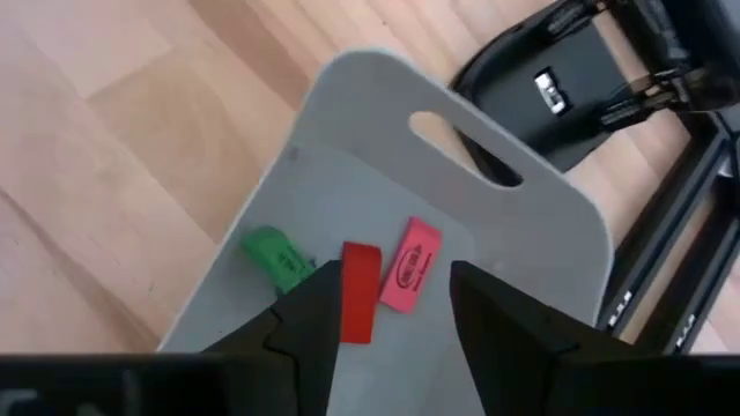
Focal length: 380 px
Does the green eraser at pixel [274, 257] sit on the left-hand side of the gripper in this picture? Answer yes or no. Yes.
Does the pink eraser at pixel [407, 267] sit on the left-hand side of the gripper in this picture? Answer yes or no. No.
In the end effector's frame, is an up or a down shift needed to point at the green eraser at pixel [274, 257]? Down.
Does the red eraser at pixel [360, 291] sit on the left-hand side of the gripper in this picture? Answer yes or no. Yes.
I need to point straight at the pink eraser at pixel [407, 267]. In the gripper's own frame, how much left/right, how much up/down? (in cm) Right by 1.0 cm / down by 4.4 cm.
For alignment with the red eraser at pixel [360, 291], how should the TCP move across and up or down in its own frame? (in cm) Left by 1.5 cm / down by 4.6 cm.
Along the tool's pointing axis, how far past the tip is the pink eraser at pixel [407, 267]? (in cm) 8.4 cm.
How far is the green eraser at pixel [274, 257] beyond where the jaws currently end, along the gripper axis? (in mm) 55 mm.
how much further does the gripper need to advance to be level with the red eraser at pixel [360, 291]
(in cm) 6.4 cm.
